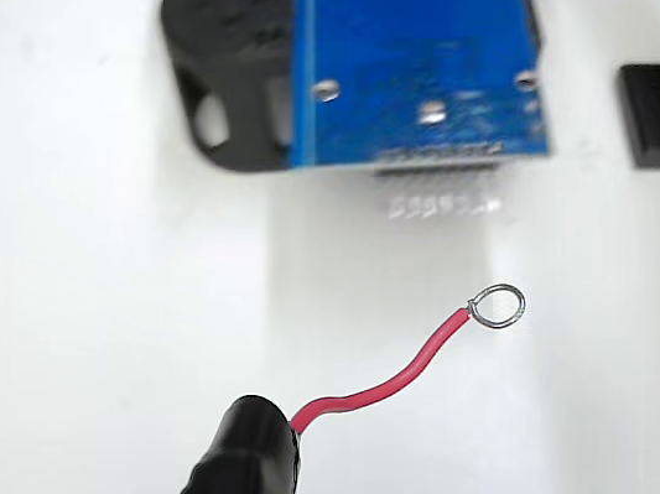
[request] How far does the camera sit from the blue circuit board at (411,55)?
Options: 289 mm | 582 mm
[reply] 289 mm
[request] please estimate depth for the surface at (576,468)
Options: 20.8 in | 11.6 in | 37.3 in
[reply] 11.6 in
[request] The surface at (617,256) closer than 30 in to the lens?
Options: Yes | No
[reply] Yes
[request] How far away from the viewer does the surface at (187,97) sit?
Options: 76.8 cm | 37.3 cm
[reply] 37.3 cm
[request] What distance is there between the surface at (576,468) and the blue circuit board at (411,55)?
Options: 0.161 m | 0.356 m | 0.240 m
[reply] 0.161 m
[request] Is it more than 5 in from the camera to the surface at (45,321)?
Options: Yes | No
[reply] Yes
